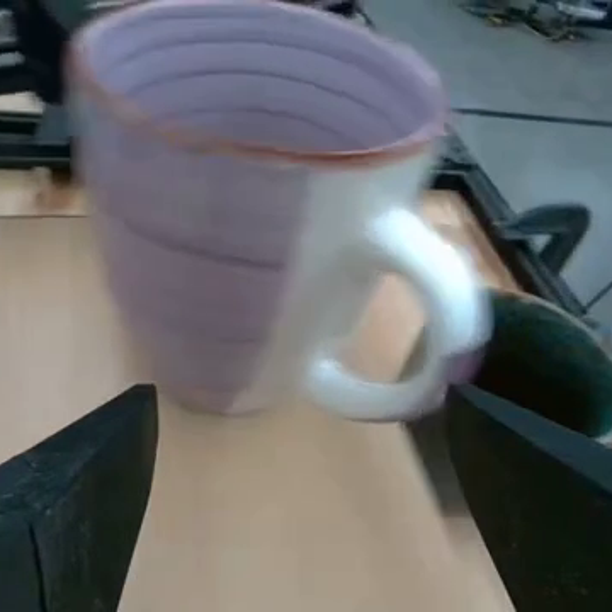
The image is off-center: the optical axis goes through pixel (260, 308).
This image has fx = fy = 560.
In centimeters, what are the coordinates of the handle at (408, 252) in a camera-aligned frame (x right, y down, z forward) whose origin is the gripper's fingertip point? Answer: 2.1, -3.1, 0.5
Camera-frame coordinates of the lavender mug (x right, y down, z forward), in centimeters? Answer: 0.0, -5.9, 17.0
